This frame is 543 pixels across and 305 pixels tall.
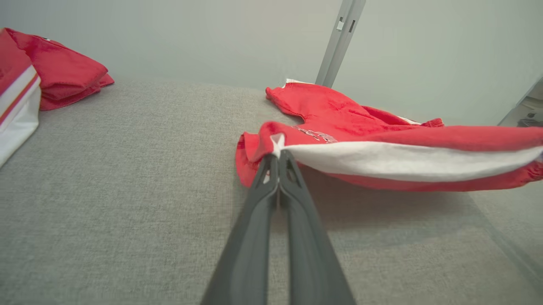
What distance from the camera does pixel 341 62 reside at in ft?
2.298

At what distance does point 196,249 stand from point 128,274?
43 mm

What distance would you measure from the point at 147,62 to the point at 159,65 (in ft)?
0.107

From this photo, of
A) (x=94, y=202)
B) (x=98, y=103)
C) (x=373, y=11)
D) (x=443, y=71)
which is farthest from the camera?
(x=443, y=71)

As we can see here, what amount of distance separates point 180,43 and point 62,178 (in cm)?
53.5

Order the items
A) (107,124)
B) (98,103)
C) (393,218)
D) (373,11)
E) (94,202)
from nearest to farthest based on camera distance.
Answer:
(94,202)
(393,218)
(107,124)
(98,103)
(373,11)

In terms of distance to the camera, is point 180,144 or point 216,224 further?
point 180,144

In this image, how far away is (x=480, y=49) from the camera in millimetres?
730

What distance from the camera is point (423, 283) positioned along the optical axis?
0.540ft

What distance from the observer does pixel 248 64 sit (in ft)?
2.140

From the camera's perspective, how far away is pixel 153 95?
29.8 cm

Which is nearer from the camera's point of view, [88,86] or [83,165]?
[83,165]

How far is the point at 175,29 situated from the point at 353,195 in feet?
2.027

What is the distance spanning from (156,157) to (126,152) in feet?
0.098

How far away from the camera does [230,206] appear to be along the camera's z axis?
0.590ft

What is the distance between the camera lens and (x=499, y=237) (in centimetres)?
21.7

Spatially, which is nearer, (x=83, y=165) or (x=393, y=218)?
(x=83, y=165)

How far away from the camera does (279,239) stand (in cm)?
16.7

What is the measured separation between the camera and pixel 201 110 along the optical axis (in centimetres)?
29.0

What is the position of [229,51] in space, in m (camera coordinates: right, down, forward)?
(-0.124, -0.285, 0.622)

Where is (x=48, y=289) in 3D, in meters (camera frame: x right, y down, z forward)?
(-0.133, 0.086, 0.115)

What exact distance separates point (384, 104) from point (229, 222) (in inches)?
33.77

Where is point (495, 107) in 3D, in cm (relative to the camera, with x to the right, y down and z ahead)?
(106.3, -18.3, 92.8)
